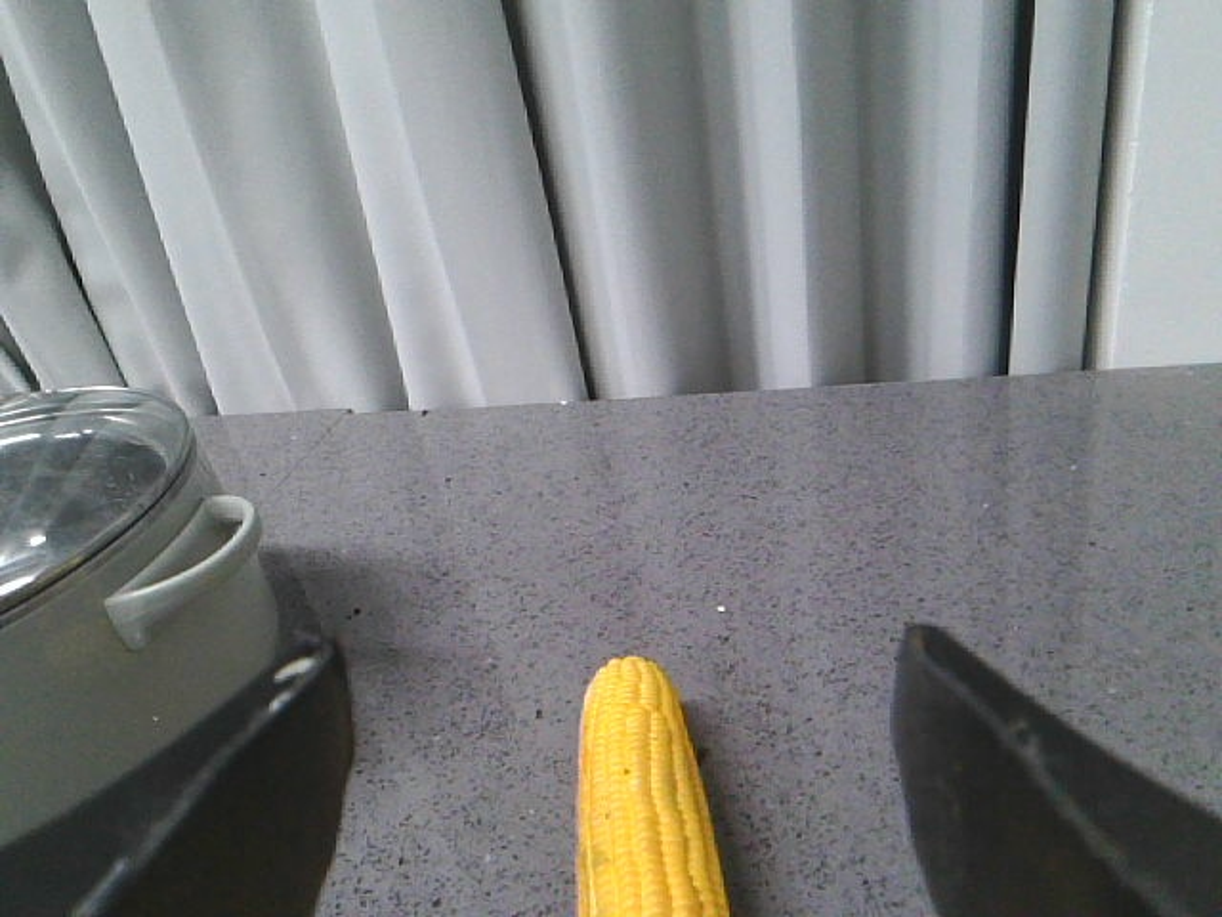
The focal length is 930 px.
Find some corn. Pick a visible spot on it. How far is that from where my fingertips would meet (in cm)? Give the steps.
Where the fingertips would meet: at (624, 692), depth ≈ 11.7 cm
Corn: at (646, 849), depth ≈ 30.6 cm
Ahead = object depth - fingertip depth = 30.6 - 11.7 = 18.9 cm
Right of the fingertips ≈ 0.8 cm
Down from the fingertips ≈ 10.2 cm
Straight-line distance = √(ahead² + right² + down²) = √(18.9² + 0.8² + 10.2²) = 21.5 cm
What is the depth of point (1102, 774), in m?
0.080
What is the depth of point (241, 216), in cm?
70.6
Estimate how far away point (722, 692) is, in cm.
42.9
